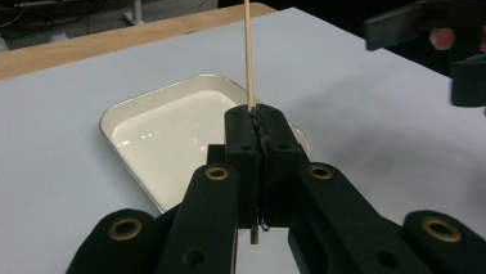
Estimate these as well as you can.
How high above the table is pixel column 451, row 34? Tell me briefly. Its height is 132 mm.
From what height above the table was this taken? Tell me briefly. It's 194 mm up.
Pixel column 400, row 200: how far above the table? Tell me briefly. Its height is 0 mm.
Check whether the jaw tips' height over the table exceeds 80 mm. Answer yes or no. yes
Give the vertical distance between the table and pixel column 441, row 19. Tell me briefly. It's 138 mm up.
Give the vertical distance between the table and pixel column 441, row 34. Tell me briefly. It's 129 mm up.
